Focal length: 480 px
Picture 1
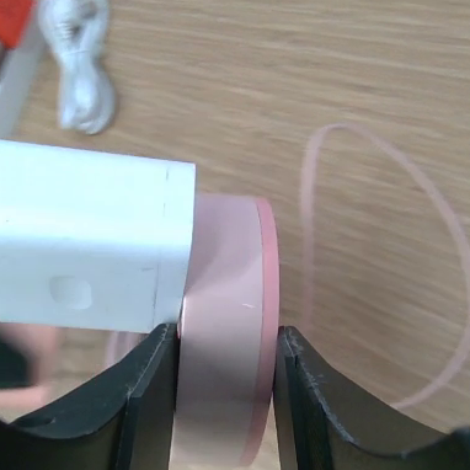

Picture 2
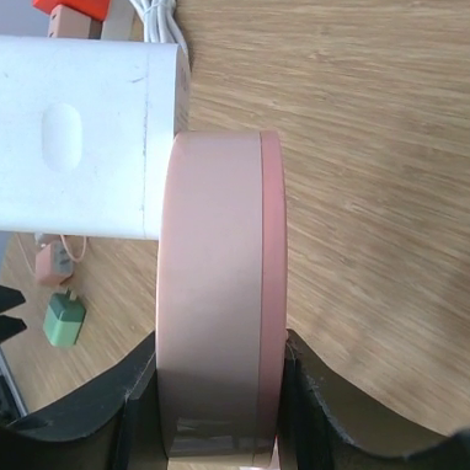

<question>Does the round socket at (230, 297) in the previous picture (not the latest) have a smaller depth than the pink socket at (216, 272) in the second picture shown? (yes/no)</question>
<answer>No</answer>
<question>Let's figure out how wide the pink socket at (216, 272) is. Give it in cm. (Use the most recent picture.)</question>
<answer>2.8 centimeters</answer>
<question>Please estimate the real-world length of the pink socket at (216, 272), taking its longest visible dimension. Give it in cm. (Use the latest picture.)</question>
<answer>8.3 centimeters</answer>
